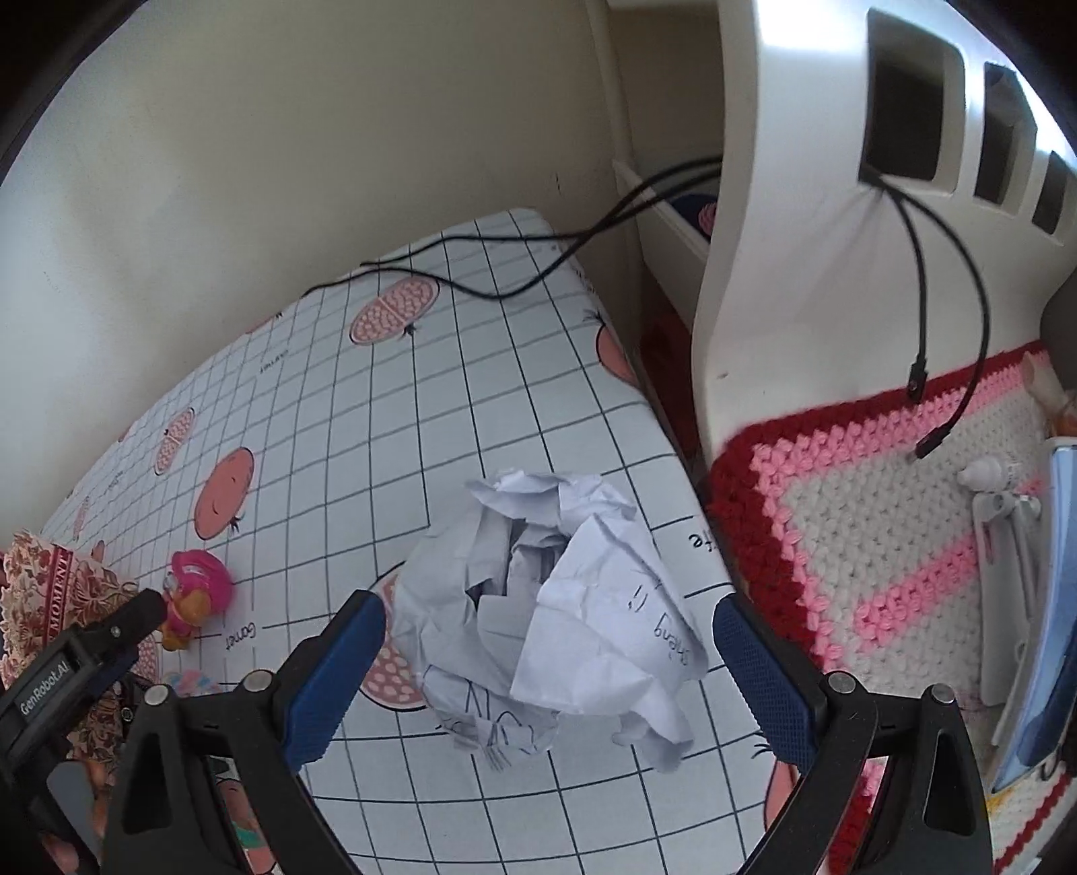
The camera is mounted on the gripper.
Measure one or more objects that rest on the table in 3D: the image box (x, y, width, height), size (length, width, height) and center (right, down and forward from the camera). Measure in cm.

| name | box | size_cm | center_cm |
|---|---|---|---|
| crumpled white paper | [391, 470, 315, 301] | [8.1, 7.7, 6.5] | [0.6, 5.5, 11.1] |

